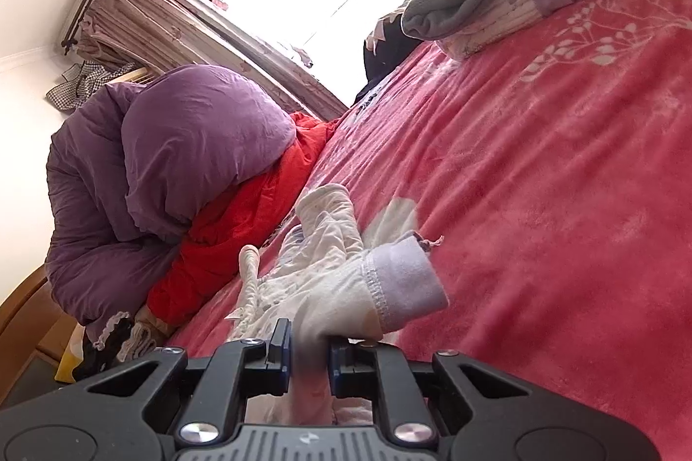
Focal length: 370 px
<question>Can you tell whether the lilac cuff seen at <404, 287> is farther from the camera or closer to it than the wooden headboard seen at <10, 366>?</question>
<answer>closer</answer>
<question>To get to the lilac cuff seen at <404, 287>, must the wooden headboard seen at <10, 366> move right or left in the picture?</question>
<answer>right</answer>
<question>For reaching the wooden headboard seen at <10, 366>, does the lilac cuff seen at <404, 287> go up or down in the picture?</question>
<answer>down</answer>
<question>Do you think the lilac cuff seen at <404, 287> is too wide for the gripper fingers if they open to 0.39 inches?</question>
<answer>Yep</answer>
